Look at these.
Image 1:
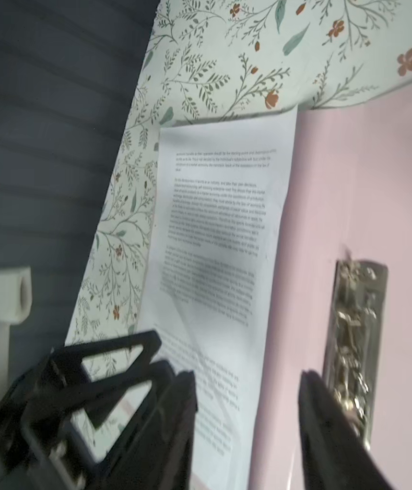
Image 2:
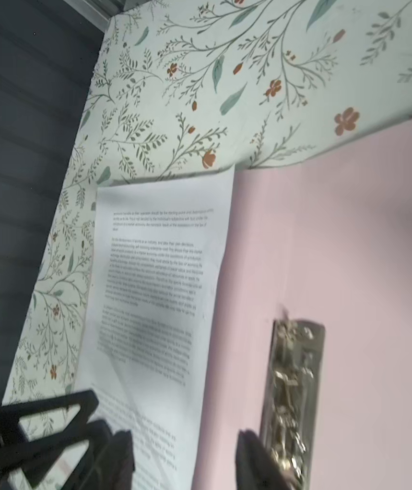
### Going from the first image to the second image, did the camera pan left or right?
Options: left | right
right

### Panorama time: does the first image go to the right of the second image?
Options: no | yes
no

